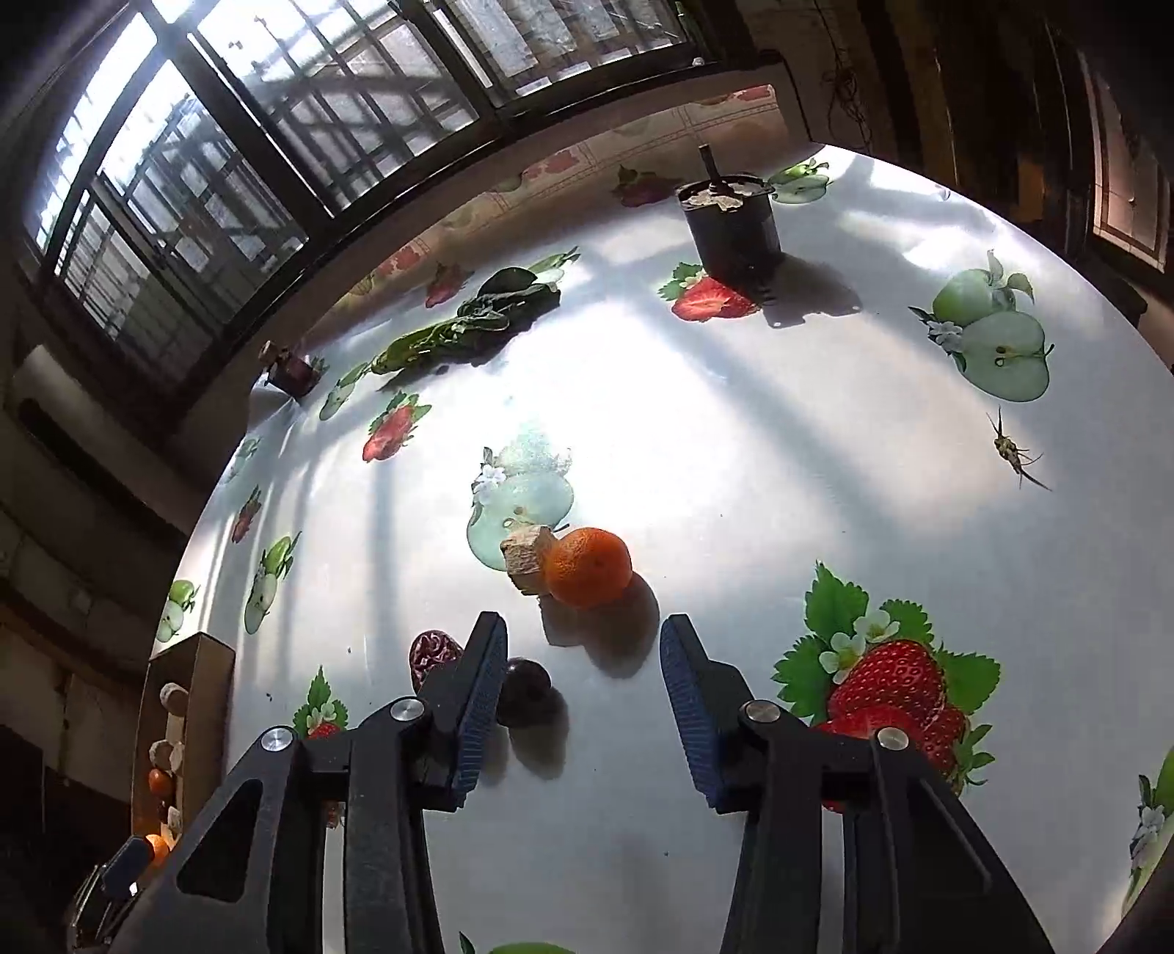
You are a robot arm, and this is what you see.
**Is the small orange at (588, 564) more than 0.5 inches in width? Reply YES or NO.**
YES

